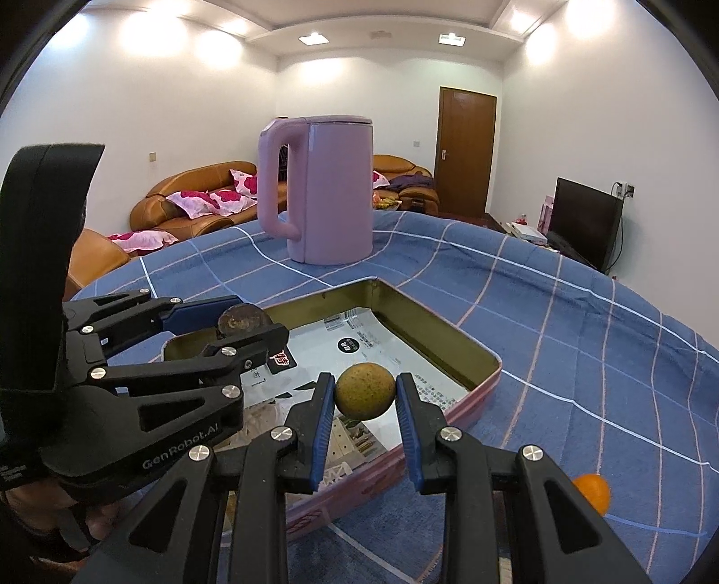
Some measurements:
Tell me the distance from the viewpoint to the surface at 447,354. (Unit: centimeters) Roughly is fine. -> 21 cm.
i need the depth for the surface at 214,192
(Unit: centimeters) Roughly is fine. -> 240 cm.
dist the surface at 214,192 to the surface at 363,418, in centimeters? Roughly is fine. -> 305 cm.
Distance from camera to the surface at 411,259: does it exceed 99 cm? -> No.
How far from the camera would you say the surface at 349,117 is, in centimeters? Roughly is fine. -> 30 cm.
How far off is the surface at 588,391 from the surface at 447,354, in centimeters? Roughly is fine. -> 16 cm.
